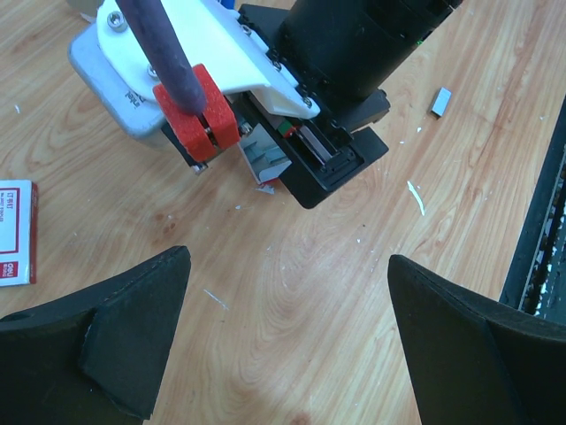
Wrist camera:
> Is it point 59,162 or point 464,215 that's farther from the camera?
point 464,215
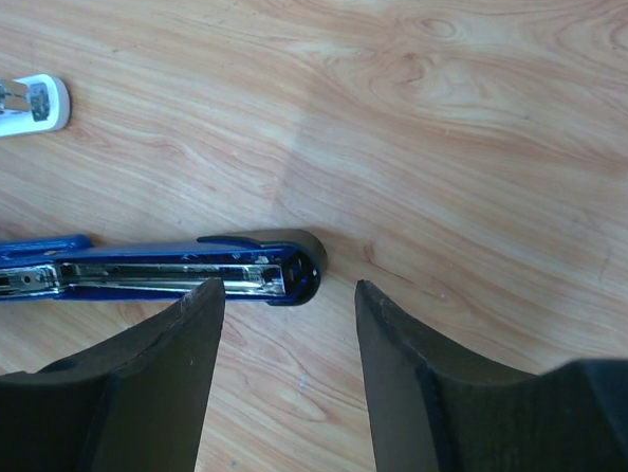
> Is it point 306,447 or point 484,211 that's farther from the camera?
point 306,447
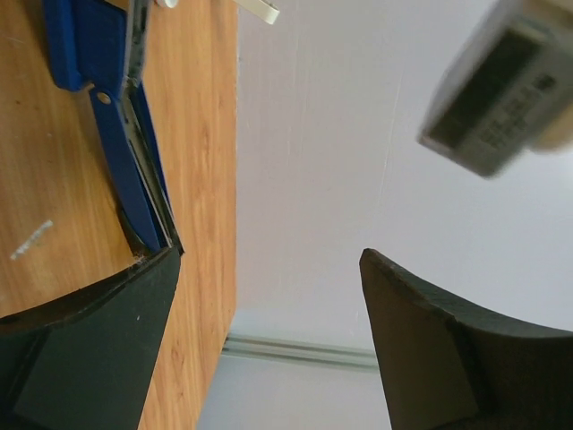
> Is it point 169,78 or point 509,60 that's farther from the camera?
point 169,78
